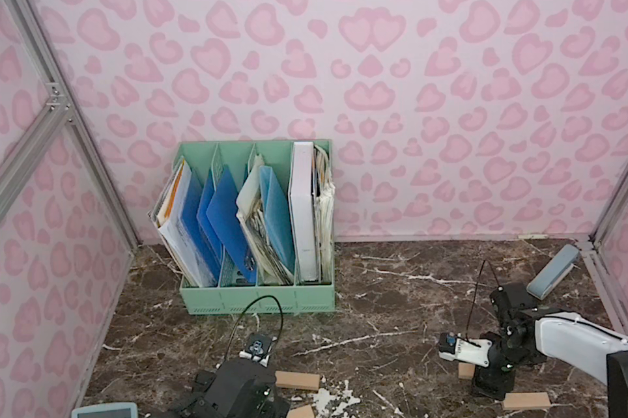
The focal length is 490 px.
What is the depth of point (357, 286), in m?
1.15
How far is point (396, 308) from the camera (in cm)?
110.2
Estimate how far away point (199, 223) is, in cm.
97.6
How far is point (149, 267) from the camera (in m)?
1.19
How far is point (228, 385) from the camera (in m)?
0.55
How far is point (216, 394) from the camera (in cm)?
55.1
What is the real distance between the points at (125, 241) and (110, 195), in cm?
15.0
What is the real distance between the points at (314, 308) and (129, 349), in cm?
40.4
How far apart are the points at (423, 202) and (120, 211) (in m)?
0.73
